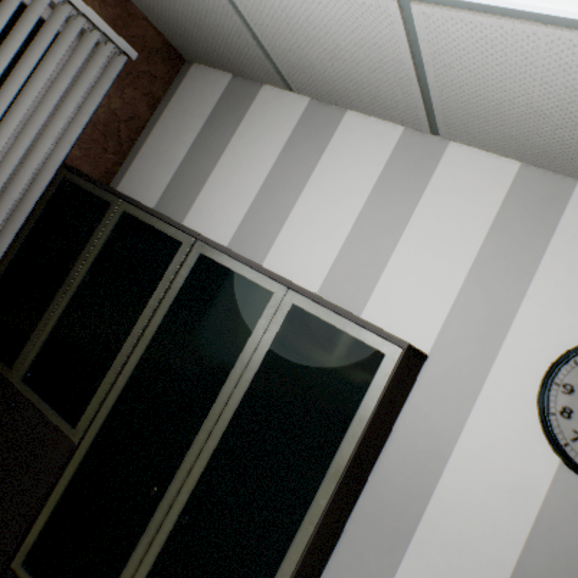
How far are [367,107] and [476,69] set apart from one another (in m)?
0.87

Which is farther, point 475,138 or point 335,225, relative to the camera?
point 335,225

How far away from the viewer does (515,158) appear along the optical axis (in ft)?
7.06

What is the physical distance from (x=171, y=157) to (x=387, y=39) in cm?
182

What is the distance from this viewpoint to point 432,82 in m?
1.91

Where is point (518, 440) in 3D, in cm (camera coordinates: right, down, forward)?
(99, 64, 196)

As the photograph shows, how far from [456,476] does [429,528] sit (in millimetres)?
246

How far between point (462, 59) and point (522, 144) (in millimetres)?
580

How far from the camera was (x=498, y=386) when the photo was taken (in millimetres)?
2035

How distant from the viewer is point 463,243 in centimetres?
222

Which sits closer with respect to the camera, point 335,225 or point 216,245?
point 216,245

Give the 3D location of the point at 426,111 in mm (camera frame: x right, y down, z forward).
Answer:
(700, -906, 2195)

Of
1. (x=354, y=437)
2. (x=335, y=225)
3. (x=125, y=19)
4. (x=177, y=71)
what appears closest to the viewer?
(x=354, y=437)

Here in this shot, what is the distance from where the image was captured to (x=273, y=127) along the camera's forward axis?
286 cm

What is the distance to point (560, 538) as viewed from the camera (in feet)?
6.03

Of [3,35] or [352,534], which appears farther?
[3,35]

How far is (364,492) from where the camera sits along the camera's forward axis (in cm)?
219

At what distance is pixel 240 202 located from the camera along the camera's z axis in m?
2.84

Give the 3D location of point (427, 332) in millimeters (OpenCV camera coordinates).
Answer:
(683, 204, 2211)

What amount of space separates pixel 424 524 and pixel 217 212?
2.00 meters

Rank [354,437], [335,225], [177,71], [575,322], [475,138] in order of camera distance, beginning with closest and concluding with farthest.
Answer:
[354,437], [575,322], [475,138], [335,225], [177,71]

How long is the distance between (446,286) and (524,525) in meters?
1.04

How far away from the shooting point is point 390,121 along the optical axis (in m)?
2.49
